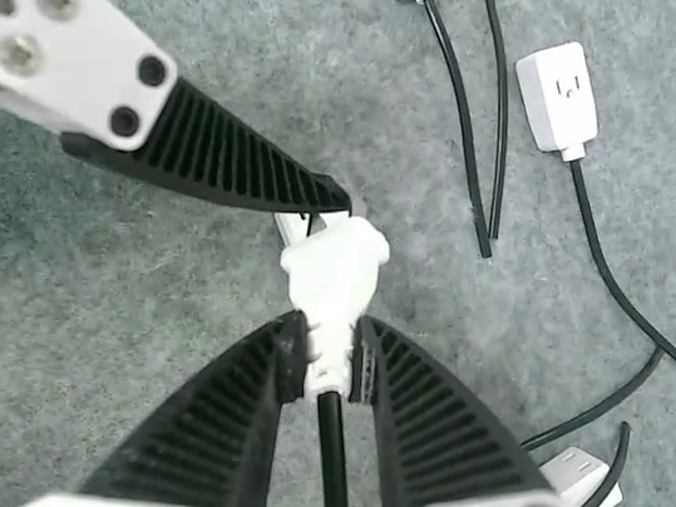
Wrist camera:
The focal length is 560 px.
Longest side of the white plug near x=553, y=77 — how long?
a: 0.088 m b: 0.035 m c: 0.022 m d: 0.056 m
d
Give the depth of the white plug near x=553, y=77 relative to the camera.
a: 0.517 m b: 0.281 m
b
